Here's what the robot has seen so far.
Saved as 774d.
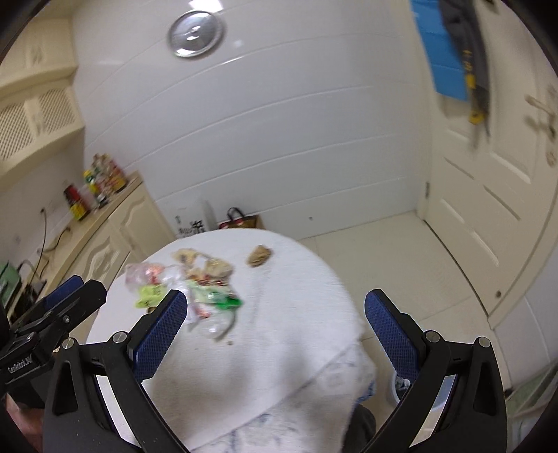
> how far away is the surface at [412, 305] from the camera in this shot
About 809 mm from the camera.
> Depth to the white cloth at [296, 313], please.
That's 270 mm.
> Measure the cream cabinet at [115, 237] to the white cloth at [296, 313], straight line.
Somewhere around 987 mm.
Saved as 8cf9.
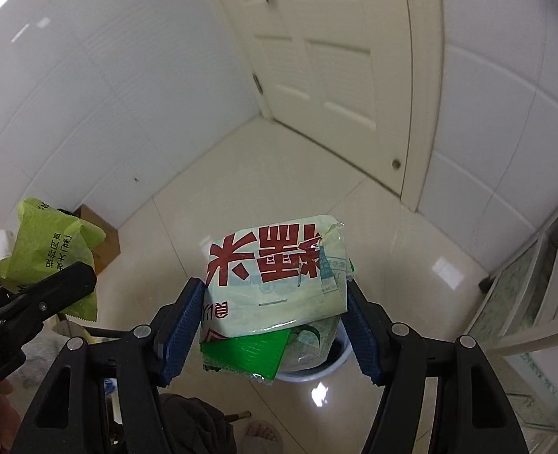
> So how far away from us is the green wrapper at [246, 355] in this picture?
About 96 mm from the camera.
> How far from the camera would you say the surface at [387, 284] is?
685 mm.
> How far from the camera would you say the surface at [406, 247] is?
Around 721 mm.
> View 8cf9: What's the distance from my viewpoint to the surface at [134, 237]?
I'd estimate 1081 mm.
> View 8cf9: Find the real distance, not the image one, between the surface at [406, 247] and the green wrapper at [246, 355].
Looks like 756 mm.
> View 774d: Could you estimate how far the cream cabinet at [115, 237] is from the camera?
Roughly 839 mm from the viewpoint.
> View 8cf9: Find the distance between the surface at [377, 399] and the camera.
521 mm or so.
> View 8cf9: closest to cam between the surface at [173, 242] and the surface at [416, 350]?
The surface at [416, 350], I think.
